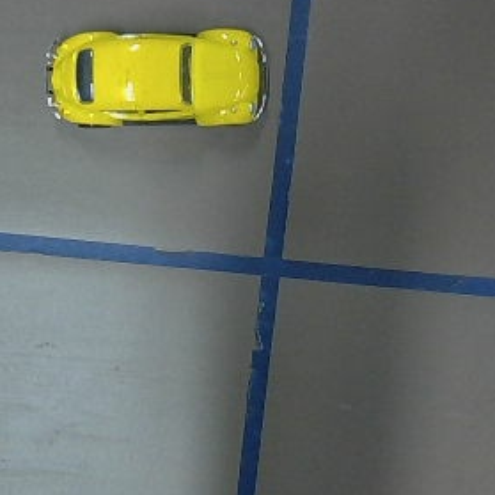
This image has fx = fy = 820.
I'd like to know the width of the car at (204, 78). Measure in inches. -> Something like 1.7 inches.
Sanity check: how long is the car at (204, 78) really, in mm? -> Best guess, 111 millimeters.
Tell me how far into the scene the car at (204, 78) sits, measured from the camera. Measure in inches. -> About 15.9 inches.
